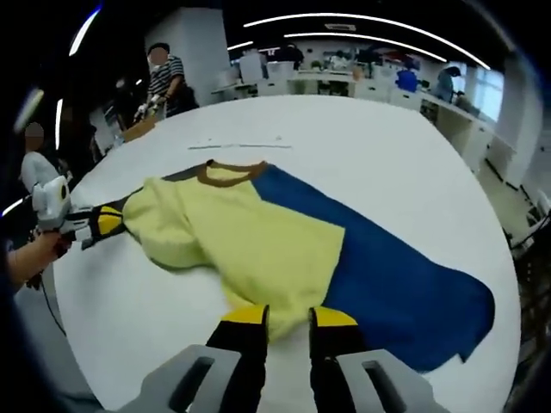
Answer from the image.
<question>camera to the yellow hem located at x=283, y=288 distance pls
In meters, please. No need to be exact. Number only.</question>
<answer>0.13</answer>
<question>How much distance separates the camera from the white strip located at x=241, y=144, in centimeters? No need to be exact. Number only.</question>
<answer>36</answer>
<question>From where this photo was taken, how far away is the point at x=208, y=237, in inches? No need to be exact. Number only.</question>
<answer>6</answer>
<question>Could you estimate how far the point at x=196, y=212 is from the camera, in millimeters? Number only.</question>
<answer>185</answer>
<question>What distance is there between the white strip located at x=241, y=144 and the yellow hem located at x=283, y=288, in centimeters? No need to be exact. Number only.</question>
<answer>33</answer>
